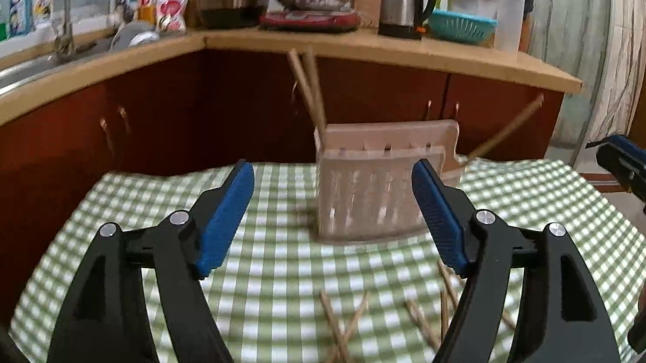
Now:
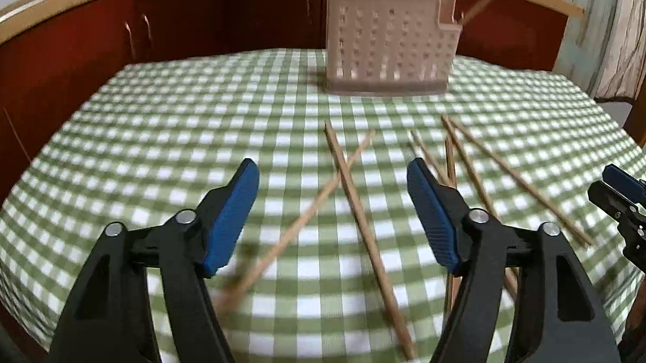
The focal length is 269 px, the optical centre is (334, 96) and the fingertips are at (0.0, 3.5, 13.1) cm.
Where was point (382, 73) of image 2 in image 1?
[377, 220]
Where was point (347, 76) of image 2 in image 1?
[341, 228]
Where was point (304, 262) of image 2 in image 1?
out of view
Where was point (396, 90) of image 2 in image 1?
[392, 236]
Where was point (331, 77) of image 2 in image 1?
[323, 228]
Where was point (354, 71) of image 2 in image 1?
[348, 225]
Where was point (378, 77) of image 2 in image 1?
[373, 225]
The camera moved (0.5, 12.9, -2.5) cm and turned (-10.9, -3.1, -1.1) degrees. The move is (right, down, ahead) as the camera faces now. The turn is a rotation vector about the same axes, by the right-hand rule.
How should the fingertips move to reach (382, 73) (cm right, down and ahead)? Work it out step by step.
Same point in image 1: (377, 220)
Lens distortion: too large to triangulate
Depth by eye ≈ 34.5 cm
Right of the camera = (x − centre x) × depth ÷ focal length = (382 − 334) × 34.5 ÷ 269 = 6.2 cm
Down from the camera = (y − centre y) × depth ÷ focal length = (73 − 96) × 34.5 ÷ 269 = -2.9 cm
From the fingertips = (right, down, depth) − fingertips = (6.2, -2.9, 34.5) − (0.0, 3.5, 13.1) = (6.2, -6.4, 21.4) cm
Between the fingers? no
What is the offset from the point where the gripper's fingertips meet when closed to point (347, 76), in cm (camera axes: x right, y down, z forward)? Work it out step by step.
Same point in image 1: (341, 228)
Lens distortion: too large to triangulate
Depth by eye ≈ 34.5 cm
Right of the camera = (x − centre x) × depth ÷ focal length = (347 − 334) × 34.5 ÷ 269 = 1.7 cm
Down from the camera = (y − centre y) × depth ÷ focal length = (76 − 96) × 34.5 ÷ 269 = -2.6 cm
From the fingertips = (right, down, depth) − fingertips = (1.7, -2.6, 34.5) − (0.0, 3.5, 13.1) = (1.7, -6.1, 21.4) cm
Between the fingers? no
